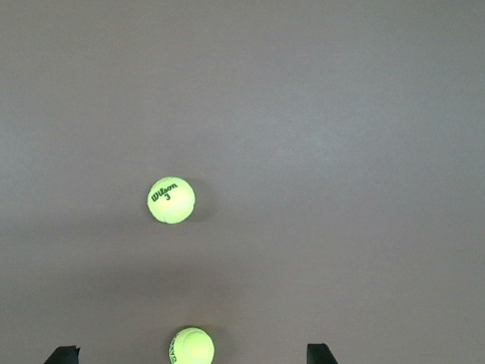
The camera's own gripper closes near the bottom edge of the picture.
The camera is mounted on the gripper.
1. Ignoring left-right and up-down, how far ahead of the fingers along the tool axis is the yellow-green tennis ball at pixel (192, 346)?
Around 380 mm
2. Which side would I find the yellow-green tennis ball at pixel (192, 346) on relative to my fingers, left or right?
Left
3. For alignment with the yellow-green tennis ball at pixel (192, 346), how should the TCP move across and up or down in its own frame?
Left 23 mm, down 183 mm
